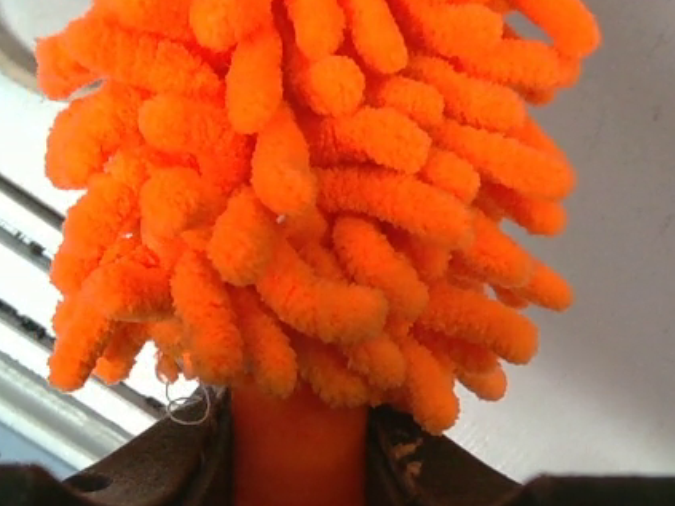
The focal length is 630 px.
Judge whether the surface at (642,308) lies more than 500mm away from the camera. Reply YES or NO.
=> NO
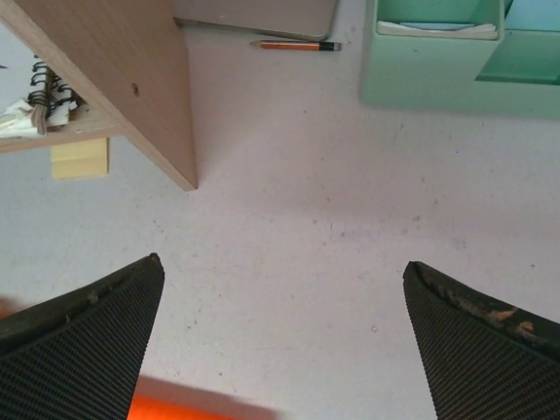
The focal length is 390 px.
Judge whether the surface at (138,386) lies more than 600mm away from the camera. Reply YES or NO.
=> NO
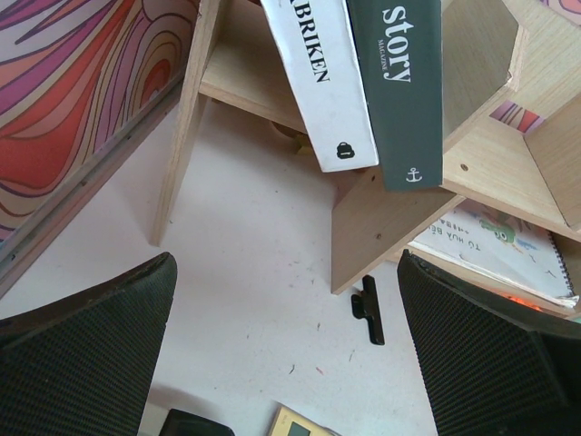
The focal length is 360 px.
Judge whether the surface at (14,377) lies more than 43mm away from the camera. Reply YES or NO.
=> YES
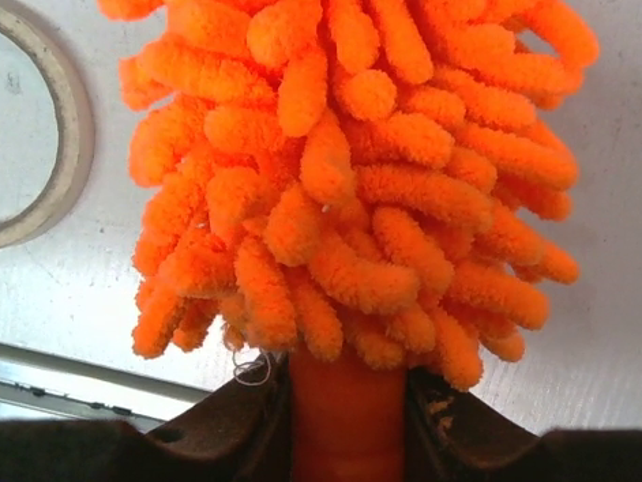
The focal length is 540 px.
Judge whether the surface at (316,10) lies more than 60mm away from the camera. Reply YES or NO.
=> YES
